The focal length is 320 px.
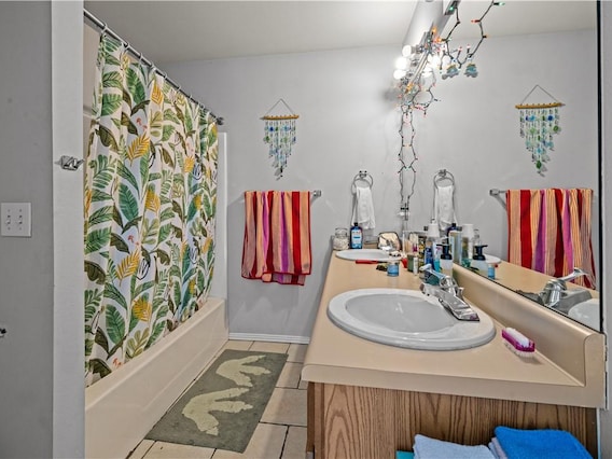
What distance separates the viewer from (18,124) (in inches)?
39.0

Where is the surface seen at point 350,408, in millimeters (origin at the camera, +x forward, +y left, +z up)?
(664, -93, -375)

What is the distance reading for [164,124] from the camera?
180 cm

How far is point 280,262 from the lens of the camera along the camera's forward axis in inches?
99.6

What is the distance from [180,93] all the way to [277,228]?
1168mm

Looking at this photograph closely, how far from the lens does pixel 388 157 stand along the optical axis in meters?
2.44

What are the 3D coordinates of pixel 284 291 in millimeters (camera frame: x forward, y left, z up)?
(2668, 181, -524)

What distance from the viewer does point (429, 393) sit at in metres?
0.65

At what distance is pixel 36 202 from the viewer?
978 mm

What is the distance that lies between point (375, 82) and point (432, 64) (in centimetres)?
84

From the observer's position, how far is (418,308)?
3.66 feet

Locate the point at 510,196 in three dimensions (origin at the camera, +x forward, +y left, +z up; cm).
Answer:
(125, -79, 13)

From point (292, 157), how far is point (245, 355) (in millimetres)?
1601

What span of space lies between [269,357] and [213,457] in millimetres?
985

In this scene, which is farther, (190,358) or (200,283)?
(200,283)

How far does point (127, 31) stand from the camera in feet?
7.27

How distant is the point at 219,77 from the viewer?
2664 mm

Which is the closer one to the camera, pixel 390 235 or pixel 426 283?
pixel 426 283

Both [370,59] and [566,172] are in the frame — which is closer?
[566,172]

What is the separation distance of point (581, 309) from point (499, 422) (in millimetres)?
309

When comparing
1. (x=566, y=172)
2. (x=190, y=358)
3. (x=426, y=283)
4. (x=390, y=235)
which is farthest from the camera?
(x=390, y=235)

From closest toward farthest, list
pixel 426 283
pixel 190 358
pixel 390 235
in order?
1. pixel 426 283
2. pixel 190 358
3. pixel 390 235

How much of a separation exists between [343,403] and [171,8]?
93.2 inches
